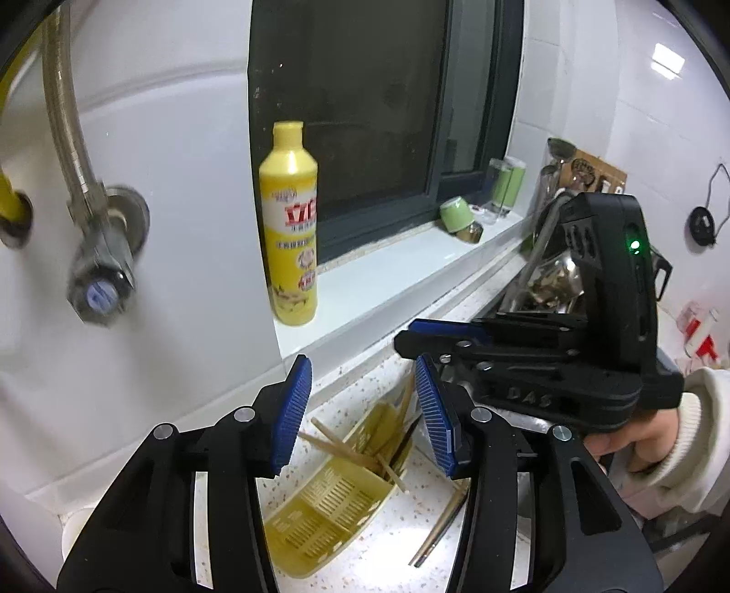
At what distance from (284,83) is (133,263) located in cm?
25.9

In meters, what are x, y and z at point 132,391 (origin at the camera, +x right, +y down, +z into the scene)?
(-0.209, 0.087, 0.186)

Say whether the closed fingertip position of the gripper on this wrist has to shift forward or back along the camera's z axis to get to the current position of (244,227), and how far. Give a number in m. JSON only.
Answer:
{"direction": "forward", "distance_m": 0.070}

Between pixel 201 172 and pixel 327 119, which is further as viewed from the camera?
pixel 327 119

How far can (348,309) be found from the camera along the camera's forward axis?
401 millimetres

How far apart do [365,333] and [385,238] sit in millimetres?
203

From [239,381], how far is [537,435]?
0.295 meters

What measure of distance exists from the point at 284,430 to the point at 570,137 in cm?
116.5

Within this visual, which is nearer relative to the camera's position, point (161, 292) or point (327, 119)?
point (161, 292)

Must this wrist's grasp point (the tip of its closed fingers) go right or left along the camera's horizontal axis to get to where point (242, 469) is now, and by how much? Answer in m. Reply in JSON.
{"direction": "left", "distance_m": 0.030}

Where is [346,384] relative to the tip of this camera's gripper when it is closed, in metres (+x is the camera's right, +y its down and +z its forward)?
(-0.021, 0.107, 0.307)

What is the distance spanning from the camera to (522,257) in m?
0.829

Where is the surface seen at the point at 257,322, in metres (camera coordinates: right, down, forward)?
(-0.100, 0.025, 0.262)

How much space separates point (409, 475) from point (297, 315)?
27.3cm

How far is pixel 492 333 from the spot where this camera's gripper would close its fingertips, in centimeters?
10.1

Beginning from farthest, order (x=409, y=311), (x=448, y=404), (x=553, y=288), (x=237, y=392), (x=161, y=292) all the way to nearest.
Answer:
(x=553, y=288) > (x=409, y=311) > (x=237, y=392) > (x=161, y=292) > (x=448, y=404)

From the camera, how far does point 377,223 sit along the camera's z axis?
0.491 meters

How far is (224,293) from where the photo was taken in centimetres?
21.8

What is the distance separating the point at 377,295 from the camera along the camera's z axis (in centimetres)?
42.7

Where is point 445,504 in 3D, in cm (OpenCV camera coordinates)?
(11.9, 28.8, 29.9)

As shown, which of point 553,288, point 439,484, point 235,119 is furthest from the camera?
point 553,288

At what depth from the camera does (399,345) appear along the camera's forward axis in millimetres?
179

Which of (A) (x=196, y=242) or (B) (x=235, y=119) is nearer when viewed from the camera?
(B) (x=235, y=119)

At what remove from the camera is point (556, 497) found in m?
0.044

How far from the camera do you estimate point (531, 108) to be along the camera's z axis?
0.571m

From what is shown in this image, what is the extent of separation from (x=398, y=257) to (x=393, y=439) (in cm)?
32.1

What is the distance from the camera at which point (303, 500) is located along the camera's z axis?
0.215 metres
